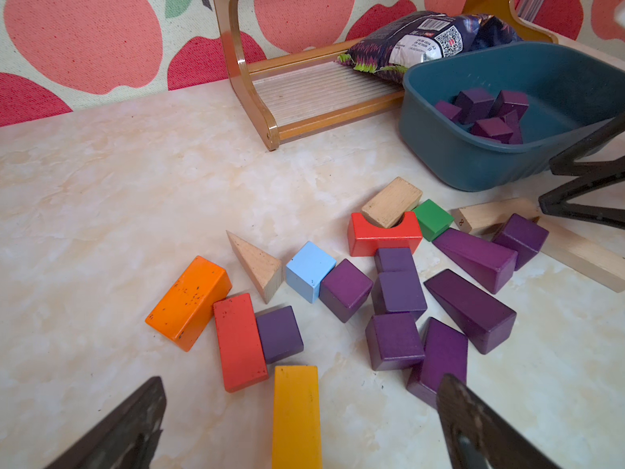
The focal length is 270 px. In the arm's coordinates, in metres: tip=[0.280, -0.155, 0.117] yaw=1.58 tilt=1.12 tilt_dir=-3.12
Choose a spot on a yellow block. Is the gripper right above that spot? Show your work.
Yellow block: pixel (297, 416)
Spot straight below the gripper: (299, 416)
Gap right in the picture ≈ -0.001 m
Gap up in the picture ≈ -0.001 m
Picture right, in the arm's axes = (cos(yaw), sin(yaw)) = (cos(1.58), sin(1.58)) = (-0.009, 1.000)
Picture up, in the arm's axes = (-sin(yaw), cos(yaw)) = (-1.000, -0.009)
Move = gap right * picture right + gap up * picture up = -0.001 * (-0.009, 1.000) + (-0.001) * (-1.000, -0.009) = (0.001, -0.001) m
New position = tip + move = (0.280, -0.155) + (0.001, -0.001) = (0.281, -0.156) m
Length of the move = sqrt(0.001^2 + (-0.001)^2) = 0.001 m
Lined up (within 0.02 m)? 0.001 < 0.02, so yes
